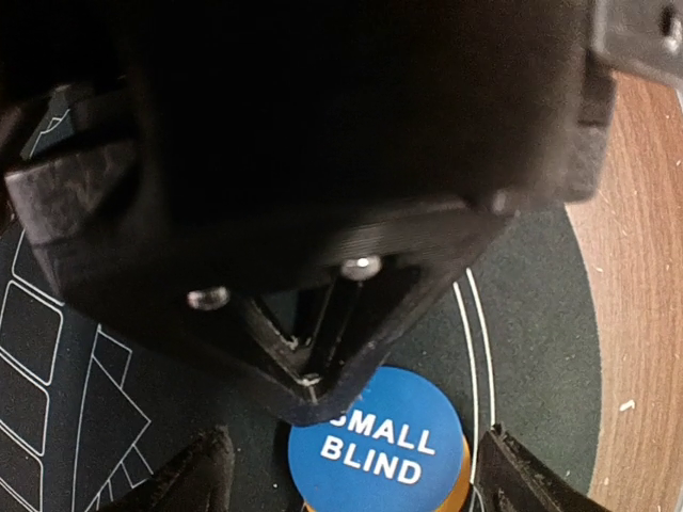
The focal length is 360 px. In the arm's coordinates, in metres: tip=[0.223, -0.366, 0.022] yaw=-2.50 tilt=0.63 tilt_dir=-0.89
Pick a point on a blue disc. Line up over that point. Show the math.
Blue disc: pixel (379, 449)
Where the gripper would land: (354, 450)
Gap right in the image ~ 0.007 m
Gap up in the image ~ 0.002 m
Image right, in the arm's axes = (cos(yaw), sin(yaw)) = (cos(-2.50), sin(-2.50)) = (-0.801, -0.598)
Image up, in the arm's axes = (-sin(yaw), cos(yaw)) = (0.598, -0.801)
Move = gap right * image right + gap up * image up = 0.007 * (-0.801, -0.598) + 0.002 * (0.598, -0.801) = (-0.004, -0.006) m
Target = tip + move = (0.223, -0.366) + (-0.004, -0.006) = (0.219, -0.372) m
Distance to move = sqrt((-0.004)**2 + (-0.006)**2) = 0.007 m
Already lined up (within 0.02 m)? 0.007 < 0.02, so yes
